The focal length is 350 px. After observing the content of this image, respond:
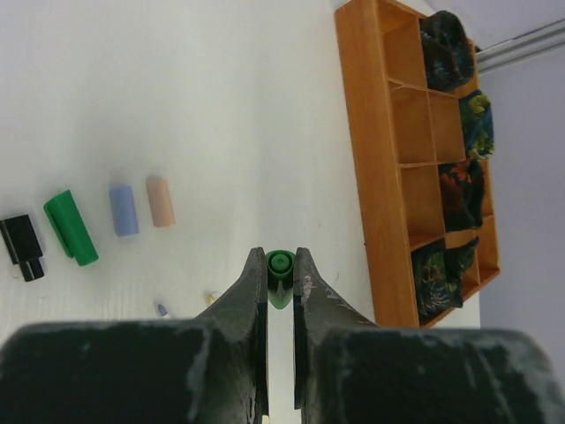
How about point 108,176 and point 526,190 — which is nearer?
point 108,176

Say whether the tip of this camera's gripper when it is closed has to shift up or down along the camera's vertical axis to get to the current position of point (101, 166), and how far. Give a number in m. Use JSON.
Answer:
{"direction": "up", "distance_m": 0.046}

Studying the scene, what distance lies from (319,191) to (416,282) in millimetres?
140

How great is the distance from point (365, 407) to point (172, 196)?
21.9 cm

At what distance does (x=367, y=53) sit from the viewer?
1.108 feet

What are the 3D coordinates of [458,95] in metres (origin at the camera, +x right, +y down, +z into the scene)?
(0.232, -0.157, 0.463)

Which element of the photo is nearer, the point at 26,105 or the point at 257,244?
the point at 26,105

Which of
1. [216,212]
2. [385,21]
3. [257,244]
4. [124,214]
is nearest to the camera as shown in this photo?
[124,214]

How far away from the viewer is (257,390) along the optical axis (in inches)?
2.88

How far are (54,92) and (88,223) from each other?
7.5 cm

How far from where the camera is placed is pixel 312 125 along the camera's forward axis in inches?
12.95

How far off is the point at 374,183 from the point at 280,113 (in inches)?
4.83

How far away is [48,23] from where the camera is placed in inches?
7.49

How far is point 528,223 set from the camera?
1.933 feet

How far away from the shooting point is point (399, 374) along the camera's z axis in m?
0.031

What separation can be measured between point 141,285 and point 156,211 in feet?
0.156

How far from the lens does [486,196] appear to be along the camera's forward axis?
1.652 ft

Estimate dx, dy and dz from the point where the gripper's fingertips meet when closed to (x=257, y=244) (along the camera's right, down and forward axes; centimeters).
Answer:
(-2.2, 0.7, 12.7)

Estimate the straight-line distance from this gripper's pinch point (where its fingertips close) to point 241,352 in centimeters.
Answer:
10.0

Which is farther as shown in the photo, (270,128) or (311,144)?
(311,144)

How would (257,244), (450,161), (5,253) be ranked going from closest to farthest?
(5,253) < (257,244) < (450,161)

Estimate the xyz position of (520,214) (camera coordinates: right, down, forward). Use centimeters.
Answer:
(40.9, 0.5, 59.9)

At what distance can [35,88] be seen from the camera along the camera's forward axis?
0.184 m

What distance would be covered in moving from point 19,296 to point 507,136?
721mm

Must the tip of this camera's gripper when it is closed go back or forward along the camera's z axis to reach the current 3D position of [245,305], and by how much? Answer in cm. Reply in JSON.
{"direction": "back", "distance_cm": 6.3}

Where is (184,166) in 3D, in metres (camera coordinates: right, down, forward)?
(-0.071, -0.031, 0.239)

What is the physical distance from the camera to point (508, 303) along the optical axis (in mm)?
605
